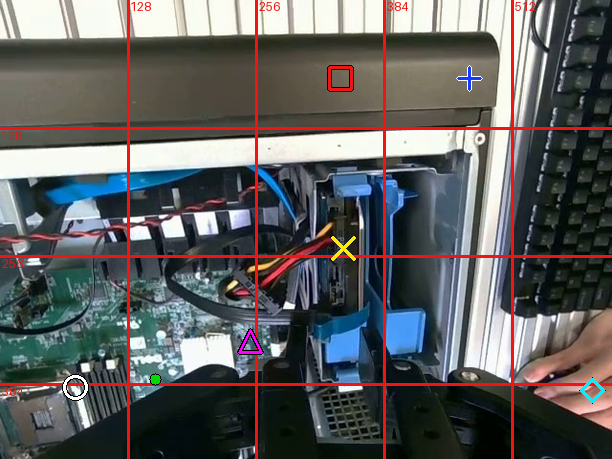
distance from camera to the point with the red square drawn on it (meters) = 0.14
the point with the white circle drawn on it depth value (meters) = 0.33
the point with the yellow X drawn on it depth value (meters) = 0.17
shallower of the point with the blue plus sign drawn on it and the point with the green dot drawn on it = point with the blue plus sign drawn on it
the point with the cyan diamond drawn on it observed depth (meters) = 0.36
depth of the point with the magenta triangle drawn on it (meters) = 0.34
